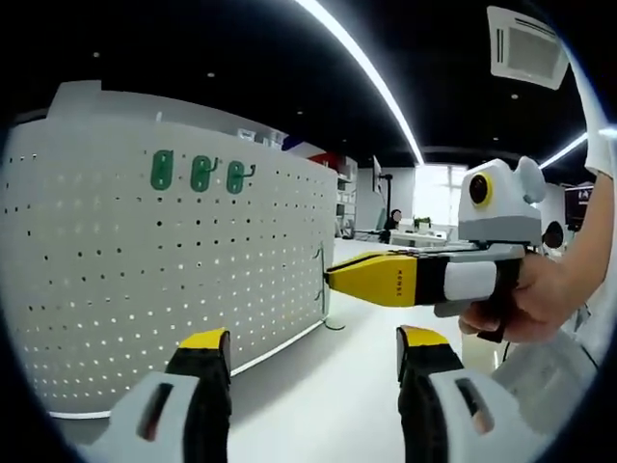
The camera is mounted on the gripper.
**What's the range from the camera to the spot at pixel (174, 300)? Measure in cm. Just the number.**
19.7

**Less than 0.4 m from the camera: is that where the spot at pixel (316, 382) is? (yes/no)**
yes

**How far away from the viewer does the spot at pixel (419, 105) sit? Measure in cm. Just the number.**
250.0

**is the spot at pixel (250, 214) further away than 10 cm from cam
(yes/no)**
yes

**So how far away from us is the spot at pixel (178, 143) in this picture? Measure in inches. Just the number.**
7.1

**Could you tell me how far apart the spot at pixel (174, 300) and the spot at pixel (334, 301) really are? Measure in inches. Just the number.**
19.6

